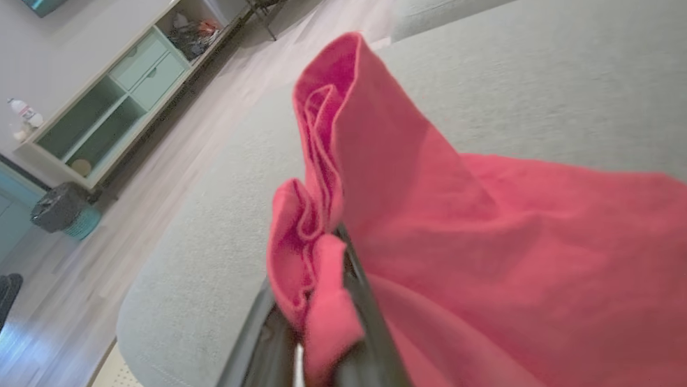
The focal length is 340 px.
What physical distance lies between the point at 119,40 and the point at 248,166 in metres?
2.347

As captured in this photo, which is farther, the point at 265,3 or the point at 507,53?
the point at 265,3

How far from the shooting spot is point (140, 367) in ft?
1.204

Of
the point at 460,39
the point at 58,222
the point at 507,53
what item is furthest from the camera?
the point at 58,222

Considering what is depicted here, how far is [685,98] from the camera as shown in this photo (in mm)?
208

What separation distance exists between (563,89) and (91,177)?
2.636 meters

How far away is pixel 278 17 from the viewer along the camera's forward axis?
2.377 meters

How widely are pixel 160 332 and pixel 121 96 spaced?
2349mm

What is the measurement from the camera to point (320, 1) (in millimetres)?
2052

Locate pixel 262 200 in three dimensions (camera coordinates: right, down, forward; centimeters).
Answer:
(-8.9, 0.8, 37.6)

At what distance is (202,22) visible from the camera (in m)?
2.345

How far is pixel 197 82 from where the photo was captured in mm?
2460

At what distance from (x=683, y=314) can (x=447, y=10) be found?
1.745ft

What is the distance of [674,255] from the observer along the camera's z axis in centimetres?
15.2

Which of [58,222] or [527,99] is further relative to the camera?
[58,222]

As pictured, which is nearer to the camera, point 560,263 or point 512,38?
point 560,263

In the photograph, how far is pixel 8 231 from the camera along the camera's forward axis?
7.121 feet

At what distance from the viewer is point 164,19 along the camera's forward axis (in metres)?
2.207

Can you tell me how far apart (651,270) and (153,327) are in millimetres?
422

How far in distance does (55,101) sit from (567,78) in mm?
2627

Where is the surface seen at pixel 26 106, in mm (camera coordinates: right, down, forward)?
(-1903, -517, 1846)

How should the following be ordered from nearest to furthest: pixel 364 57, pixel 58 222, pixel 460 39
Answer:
pixel 364 57, pixel 460 39, pixel 58 222

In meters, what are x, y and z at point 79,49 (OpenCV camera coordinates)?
(-1.666, -0.903, 1.958)
